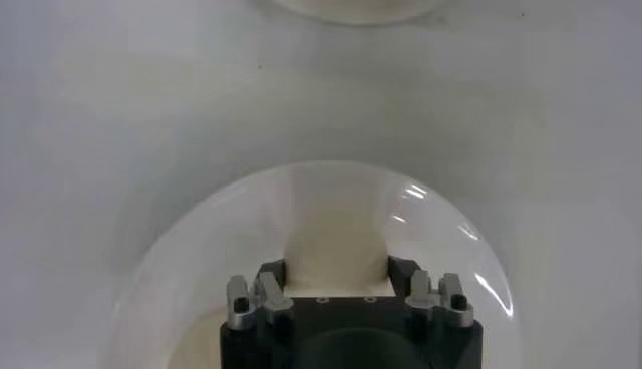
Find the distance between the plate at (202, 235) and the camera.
The z-distance from the camera to the plate at (202, 235) is 9.2 inches.
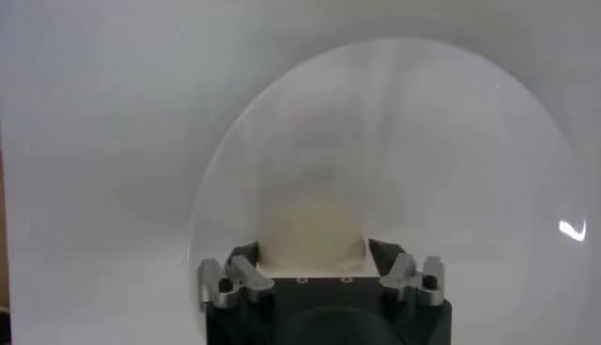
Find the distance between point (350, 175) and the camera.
The z-distance from the camera to point (350, 175) is 9.4 inches.
